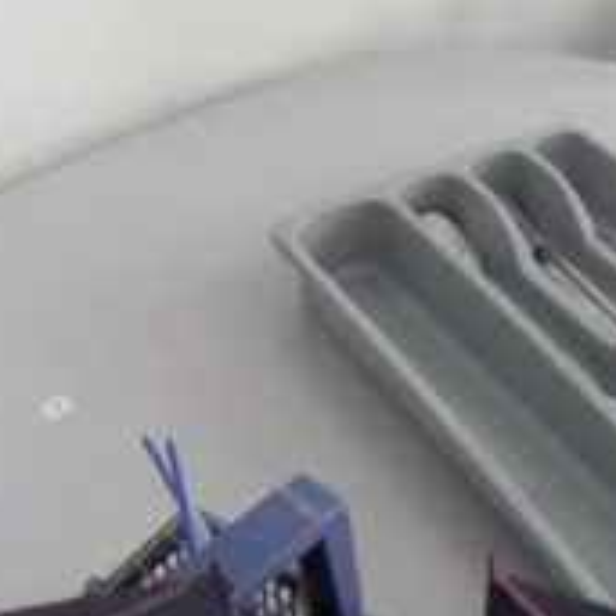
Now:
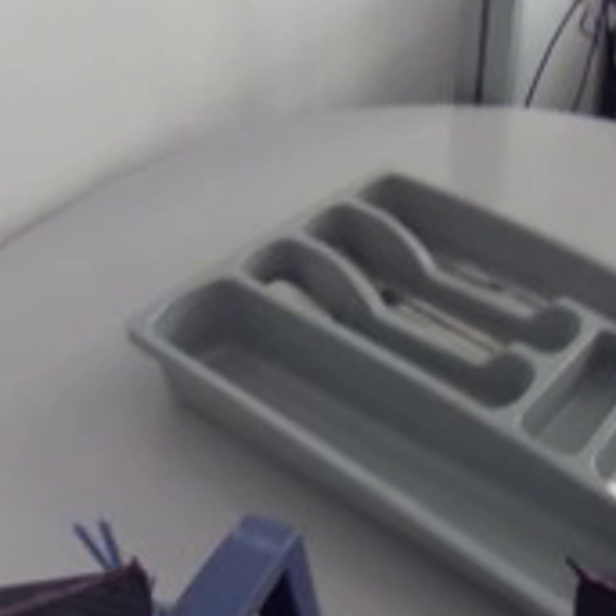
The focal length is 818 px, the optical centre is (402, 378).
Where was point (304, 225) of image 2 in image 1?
[473, 163]
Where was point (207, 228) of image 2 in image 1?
[376, 145]
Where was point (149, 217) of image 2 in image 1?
[325, 120]
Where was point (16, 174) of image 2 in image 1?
[200, 51]
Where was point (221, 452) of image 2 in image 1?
[335, 371]
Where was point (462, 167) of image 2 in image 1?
out of view
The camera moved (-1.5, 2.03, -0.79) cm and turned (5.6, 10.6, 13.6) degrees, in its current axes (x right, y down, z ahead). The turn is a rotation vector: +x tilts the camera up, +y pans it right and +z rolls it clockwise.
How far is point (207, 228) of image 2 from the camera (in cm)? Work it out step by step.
Match in image 1: (376, 145)
Lens distortion: too large to triangulate
Depth by eye ~ 71.7 cm
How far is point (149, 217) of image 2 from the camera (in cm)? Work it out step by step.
Match in image 1: (325, 120)
Lens distortion: too large to triangulate
Depth by eye ~ 73.1 cm
